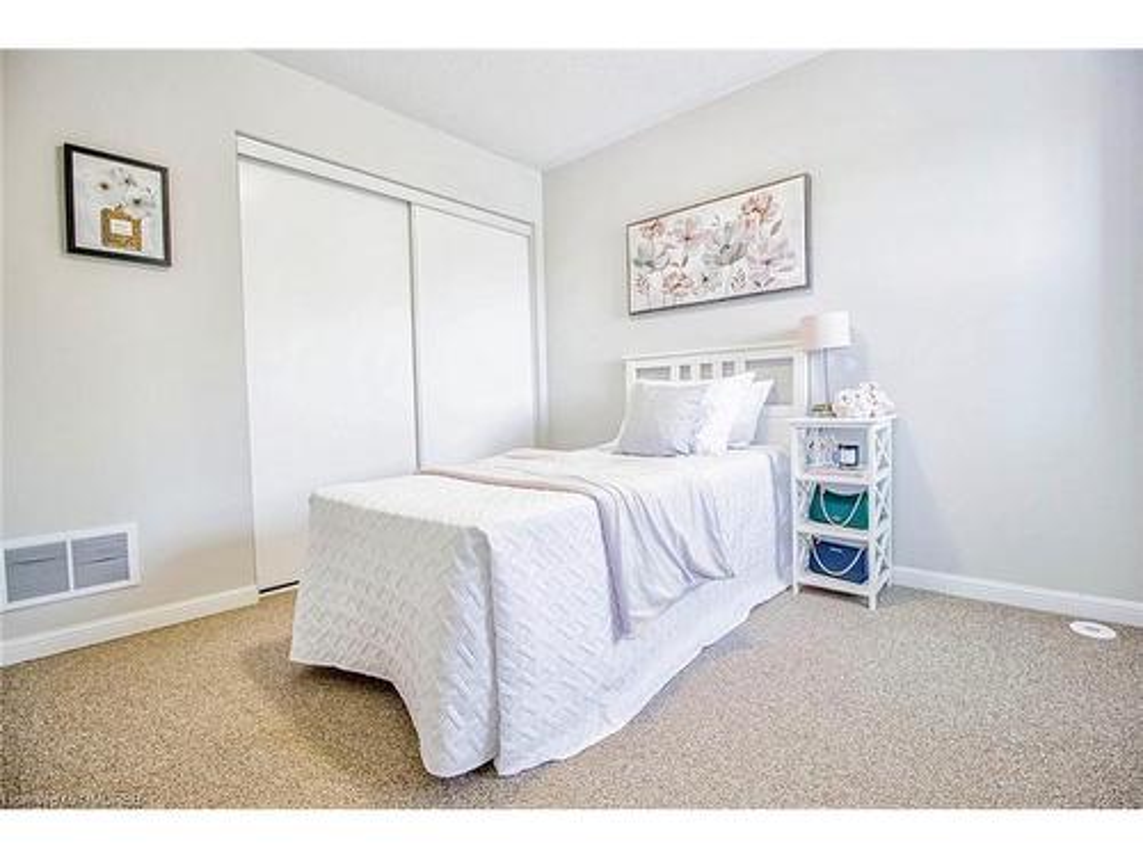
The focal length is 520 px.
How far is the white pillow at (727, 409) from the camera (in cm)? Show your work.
Endpoints: (734, 375), (703, 455)
Real size ~ 38.7 cm
Size in pixels = sqrt((734 - 703)**2 + (455 - 375)**2) = 86 px
Depth = focal length * real size / size in pixels = 520 * 38.7 / 86 = 234.0 cm
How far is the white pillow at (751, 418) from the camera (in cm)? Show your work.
Endpoints: (762, 379), (738, 449)
Real size ~ 36.4 cm
Size in pixels = sqrt((762 - 738)**2 + (449 - 379)**2) = 74 px
Depth = focal length * real size / size in pixels = 520 * 36.4 / 74 = 255.8 cm
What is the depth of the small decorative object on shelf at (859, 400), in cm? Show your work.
Endpoints: (832, 403), (894, 403)
Real size ~ 26.5 cm
Size in pixels = 894 - 832 = 62 px
Depth = focal length * real size / size in pixels = 520 * 26.5 / 62 = 222.3 cm
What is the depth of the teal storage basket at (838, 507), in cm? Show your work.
Endpoints: (809, 503), (868, 511)
Real size ~ 26.2 cm
Size in pixels = sqrt((868 - 809)**2 + (511 - 503)**2) = 60 px
Depth = focal length * real size / size in pixels = 520 * 26.2 / 60 = 227.1 cm
